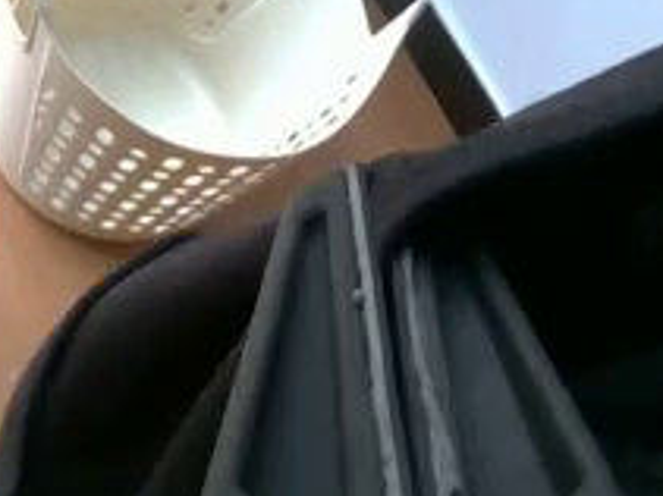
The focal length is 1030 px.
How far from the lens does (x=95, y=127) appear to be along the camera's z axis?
954 mm

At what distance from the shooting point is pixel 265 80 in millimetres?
1273

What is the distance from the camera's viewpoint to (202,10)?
1.295 meters

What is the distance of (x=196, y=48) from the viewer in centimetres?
132.5

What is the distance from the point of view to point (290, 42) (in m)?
1.233

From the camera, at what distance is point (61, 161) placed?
1.043 m

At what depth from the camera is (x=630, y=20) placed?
4.212 feet

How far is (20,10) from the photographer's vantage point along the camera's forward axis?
93.0 cm

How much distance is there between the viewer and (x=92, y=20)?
49.87 inches
